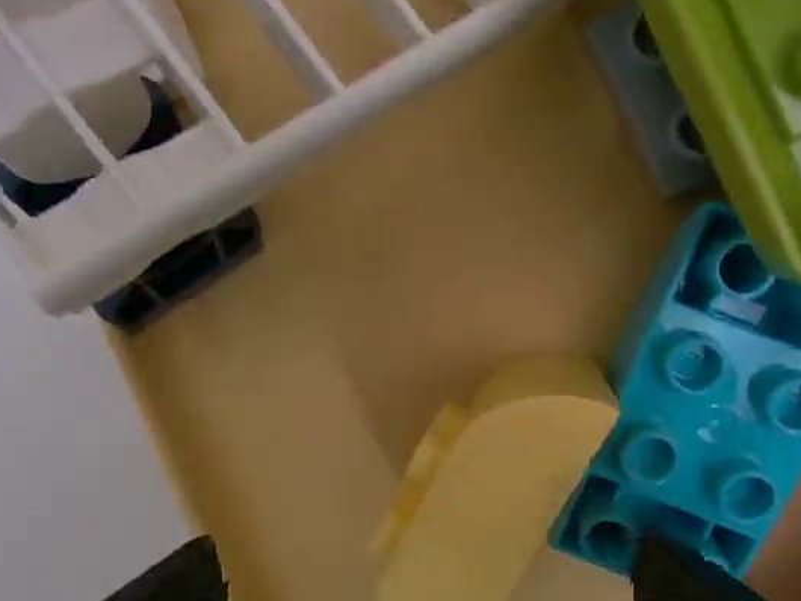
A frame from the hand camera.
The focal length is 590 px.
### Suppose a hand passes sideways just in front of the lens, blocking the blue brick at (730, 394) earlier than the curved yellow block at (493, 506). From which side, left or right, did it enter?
right

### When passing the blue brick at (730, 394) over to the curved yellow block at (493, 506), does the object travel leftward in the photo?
yes

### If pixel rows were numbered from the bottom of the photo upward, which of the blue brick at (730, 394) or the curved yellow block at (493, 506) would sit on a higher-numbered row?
the blue brick

